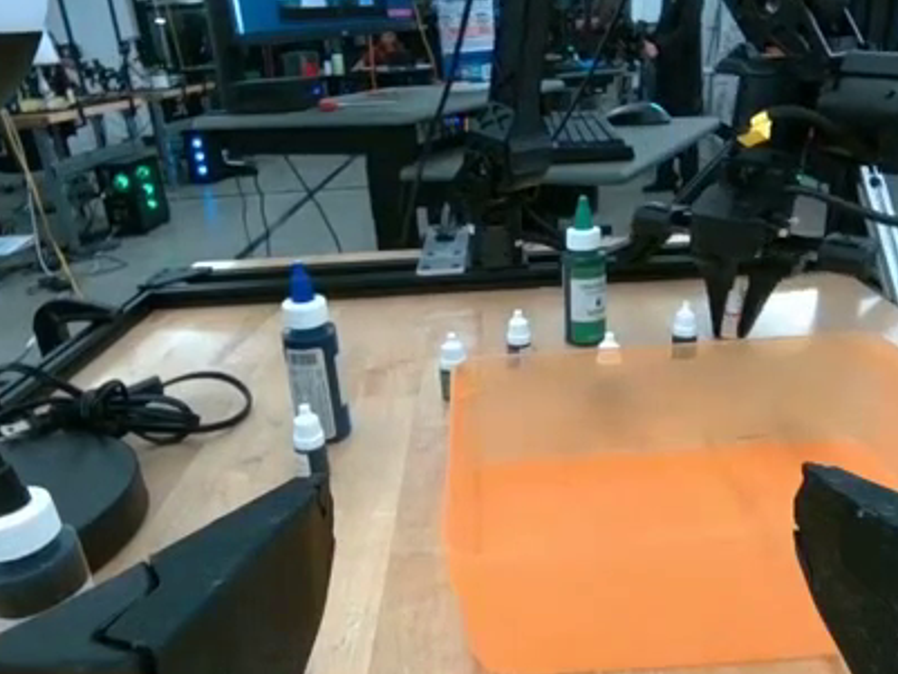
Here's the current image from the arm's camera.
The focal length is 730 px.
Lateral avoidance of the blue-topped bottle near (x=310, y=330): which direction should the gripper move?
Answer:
Right.
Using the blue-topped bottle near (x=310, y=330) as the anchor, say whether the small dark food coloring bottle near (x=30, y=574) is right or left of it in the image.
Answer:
Left.
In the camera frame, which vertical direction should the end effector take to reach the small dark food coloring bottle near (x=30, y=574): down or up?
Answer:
Down.
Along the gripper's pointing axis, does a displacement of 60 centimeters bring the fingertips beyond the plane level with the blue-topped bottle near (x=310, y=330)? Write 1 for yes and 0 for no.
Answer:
1
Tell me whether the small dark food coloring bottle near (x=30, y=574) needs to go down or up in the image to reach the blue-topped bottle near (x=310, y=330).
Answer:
Up.
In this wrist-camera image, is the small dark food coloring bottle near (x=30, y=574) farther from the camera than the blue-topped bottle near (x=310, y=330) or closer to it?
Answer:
Closer.
